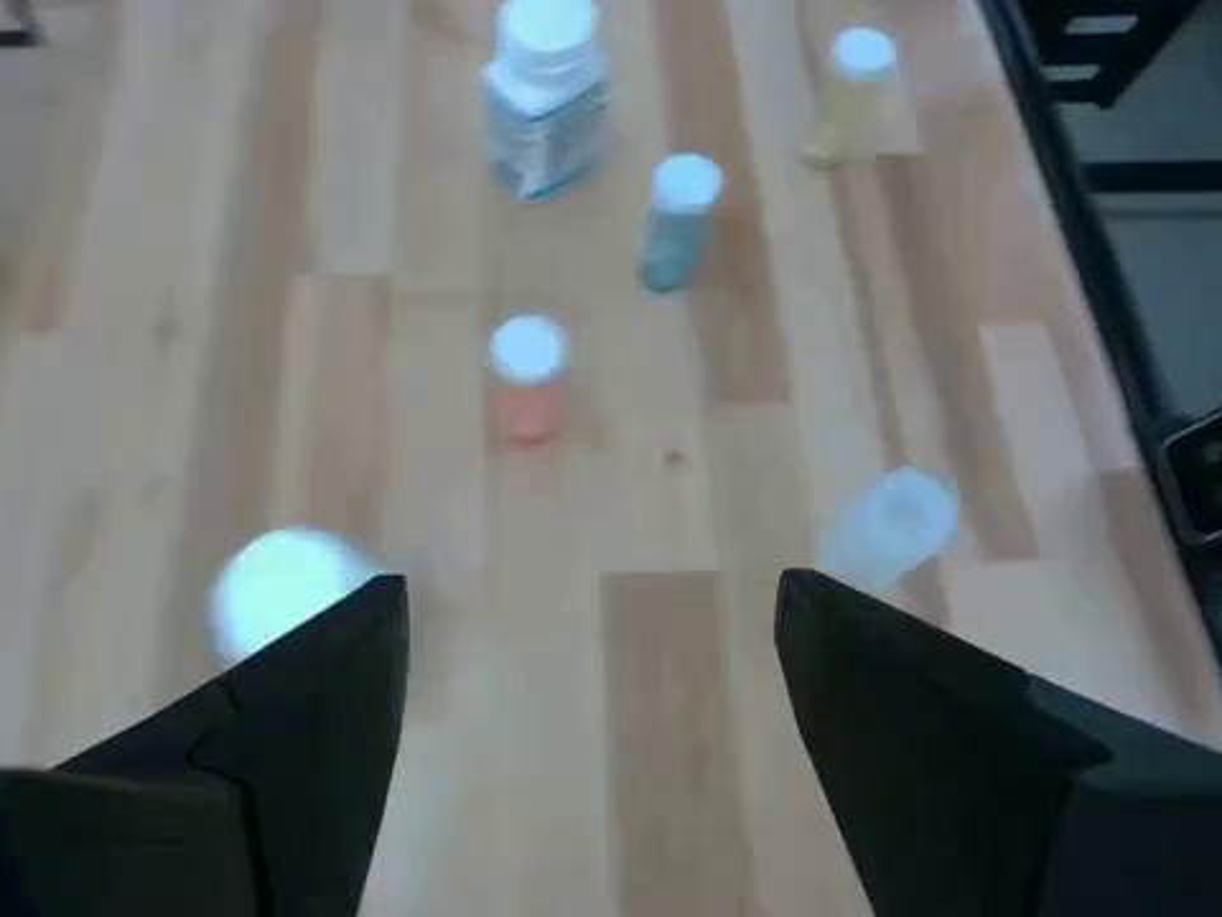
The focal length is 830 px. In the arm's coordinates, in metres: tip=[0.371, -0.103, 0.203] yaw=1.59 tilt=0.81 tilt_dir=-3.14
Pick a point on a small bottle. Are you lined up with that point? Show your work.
Small bottle: at (546, 77)
Where the gripper would land if it went straight down: (540, 778)
Offset right in the image ≈ 0.003 m
Offset up in the image ≈ 0.263 m
Image right, in the arm's axes = (cos(yaw), sin(yaw)) = (cos(1.59), sin(1.59)) = (-0.019, 1.000)
Image up, in the arm's axes = (-sin(yaw), cos(yaw)) = (-1.000, -0.019)
Move = offset right × image right + offset up × image up = 0.003 × (-0.019, 1.000) + 0.263 × (-1.000, -0.019) = (-0.263, -0.002) m
Target = tip + move = (0.371, -0.103) + (-0.263, -0.002) = (0.108, -0.105) m
Distance to move = √((-0.263)² + (-0.002)²) = 0.263 m
Lined up (within 0.02 m)? 0.263 ≥ 0.02, so no
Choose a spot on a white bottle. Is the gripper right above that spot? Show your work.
White bottle: at (897, 526)
Where the gripper would land if it went straight down: (540, 778)
Offset right in the image ≈ 0.117 m
Offset up in the image ≈ 0.072 m
Image right, in the arm's axes = (cos(yaw), sin(yaw)) = (cos(1.59), sin(1.59)) = (-0.019, 1.000)
Image up, in the arm's axes = (-sin(yaw), cos(yaw)) = (-1.000, -0.019)
Move = offset right × image right + offset up × image up = 0.117 × (-0.019, 1.000) + 0.072 × (-1.000, -0.019) = (-0.074, 0.116) m
Target = tip + move = (0.371, -0.103) + (-0.074, 0.116) = (0.297, 0.013) m
Distance to move = √((-0.074)² + 0.116²) = 0.138 m
Lined up (within 0.02 m)? 0.138 ≥ 0.02, so no
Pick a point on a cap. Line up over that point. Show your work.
Cap: at (528, 342)
Where the gripper would land if it went straight down: (540, 778)
Offset right in the image ≈ -0.004 m
Offset up in the image ≈ 0.140 m
Image right, in the arm's axes = (cos(yaw), sin(yaw)) = (cos(1.59), sin(1.59)) = (-0.019, 1.000)
Image up, in the arm's axes = (-sin(yaw), cos(yaw)) = (-1.000, -0.019)
Move = offset right × image right + offset up × image up = -0.004 × (-0.019, 1.000) + 0.140 × (-1.000, -0.019) = (-0.140, -0.007) m
Target = tip + move = (0.371, -0.103) + (-0.140, -0.007) = (0.231, -0.110) m
Distance to move = √((-0.140)² + (-0.007)²) = 0.140 m
Already lined up (within 0.02 m)? 0.140 ≥ 0.02, so no
